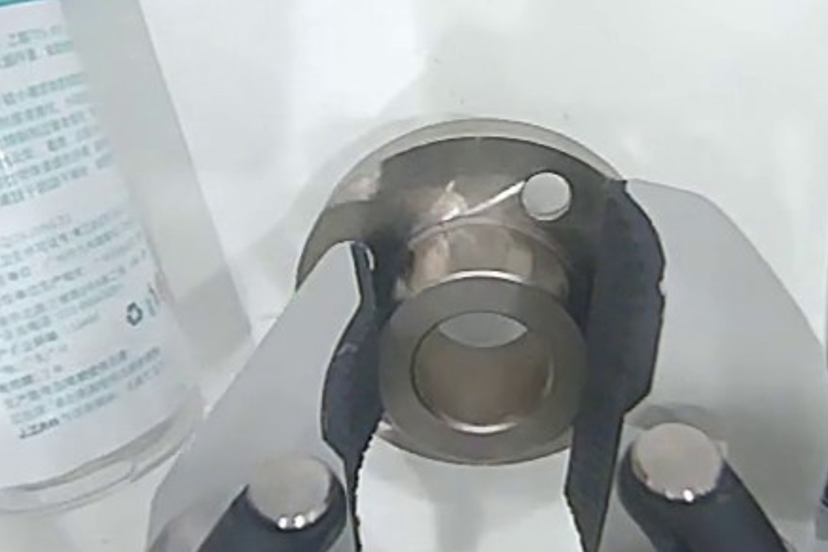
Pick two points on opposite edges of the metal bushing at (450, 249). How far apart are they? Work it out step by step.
Actual size ≈ 4.8 cm
Edge pixels: (426, 456), (466, 123)
Apparent size = √((466 − 426)² + (456 − 123)²) = 335 px
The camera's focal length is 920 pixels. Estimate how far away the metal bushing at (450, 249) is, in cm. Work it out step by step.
Depth = focal length × actual size / apparent size = 920 × 4.8 / 335 = 13.2 cm
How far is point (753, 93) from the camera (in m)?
0.143
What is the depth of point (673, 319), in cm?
10.6
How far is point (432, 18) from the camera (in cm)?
14.1
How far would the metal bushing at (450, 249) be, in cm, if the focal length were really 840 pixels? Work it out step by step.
Depth = focal length × actual size / apparent size = 840 × 4.8 / 335 = 12.0 cm
